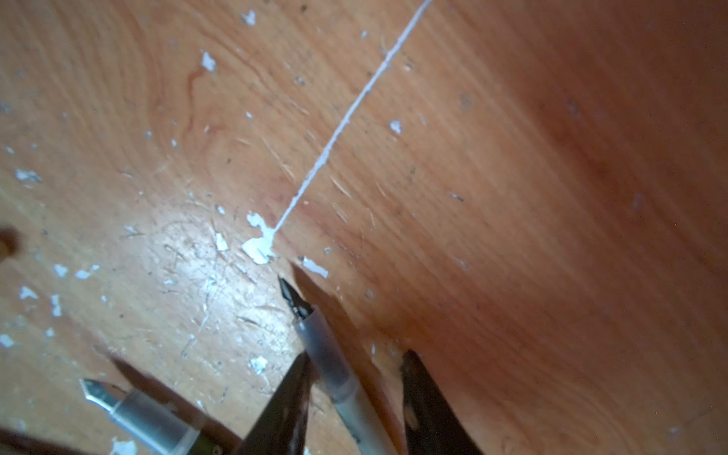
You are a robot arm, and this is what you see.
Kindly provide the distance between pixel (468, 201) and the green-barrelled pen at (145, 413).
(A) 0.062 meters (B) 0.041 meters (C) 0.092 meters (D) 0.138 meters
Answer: (D)
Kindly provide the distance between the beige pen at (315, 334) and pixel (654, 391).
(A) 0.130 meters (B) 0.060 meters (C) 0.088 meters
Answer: (A)
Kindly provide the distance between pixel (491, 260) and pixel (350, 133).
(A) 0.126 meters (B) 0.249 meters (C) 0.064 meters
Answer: (C)
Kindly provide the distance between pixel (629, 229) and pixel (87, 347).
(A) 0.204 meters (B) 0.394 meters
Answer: (A)
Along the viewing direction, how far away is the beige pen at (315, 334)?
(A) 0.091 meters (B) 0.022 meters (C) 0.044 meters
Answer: (A)
